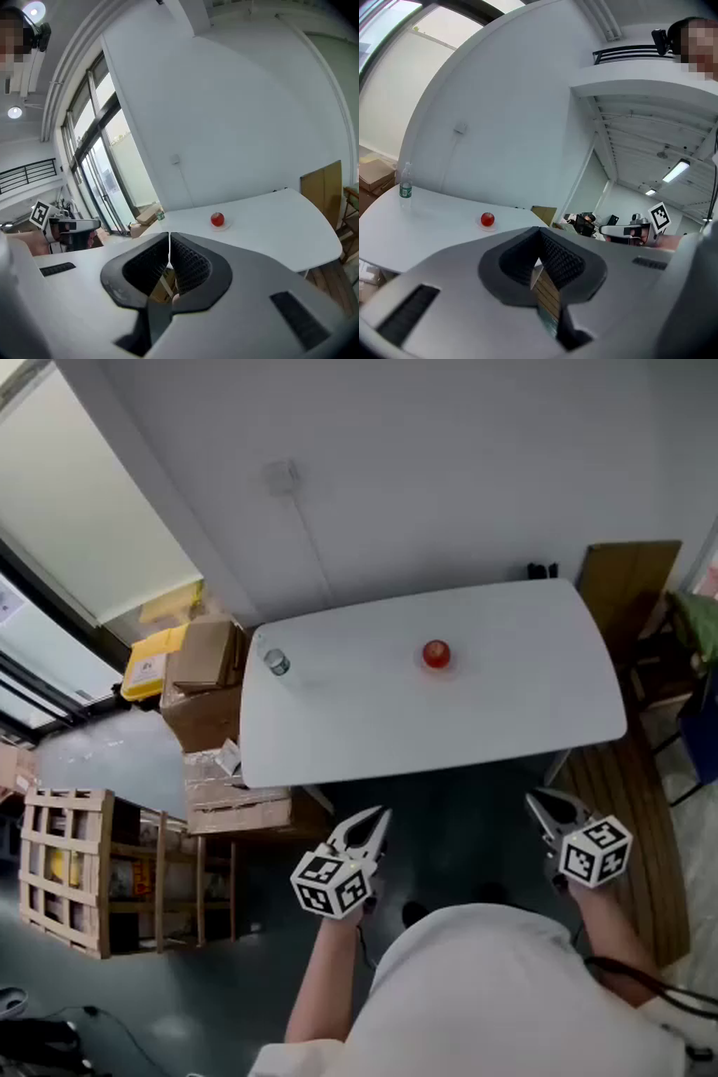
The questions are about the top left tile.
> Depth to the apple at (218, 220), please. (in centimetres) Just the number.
56.0
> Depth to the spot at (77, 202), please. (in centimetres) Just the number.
233.1
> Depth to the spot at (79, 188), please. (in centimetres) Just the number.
245.6
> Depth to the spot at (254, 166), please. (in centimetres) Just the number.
77.5
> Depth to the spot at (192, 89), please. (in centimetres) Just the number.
77.2
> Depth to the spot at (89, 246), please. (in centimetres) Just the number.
20.9
